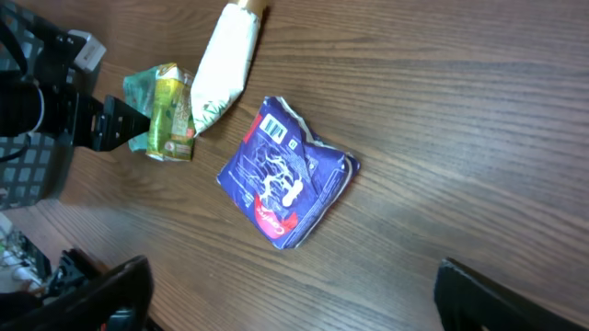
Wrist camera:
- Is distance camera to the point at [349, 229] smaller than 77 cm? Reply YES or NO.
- YES
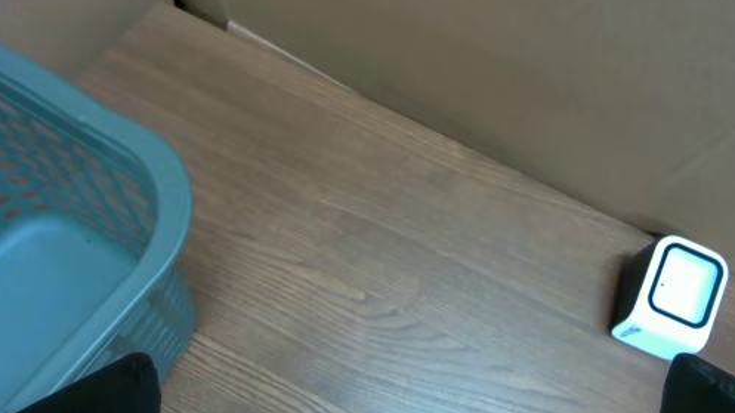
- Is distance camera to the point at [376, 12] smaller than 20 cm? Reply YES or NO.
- NO
